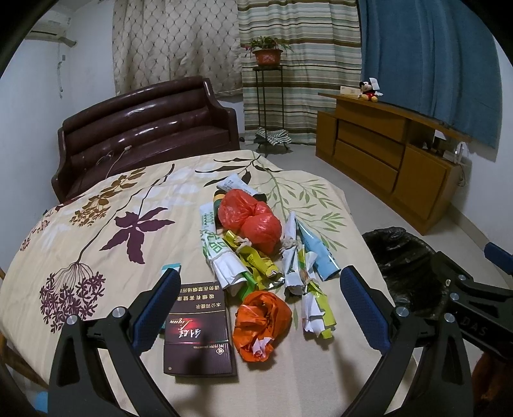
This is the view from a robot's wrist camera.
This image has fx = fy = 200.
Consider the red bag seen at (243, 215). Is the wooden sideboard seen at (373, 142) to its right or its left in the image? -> right
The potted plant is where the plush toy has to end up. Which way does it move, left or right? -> left
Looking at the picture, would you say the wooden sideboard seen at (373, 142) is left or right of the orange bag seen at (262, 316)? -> right
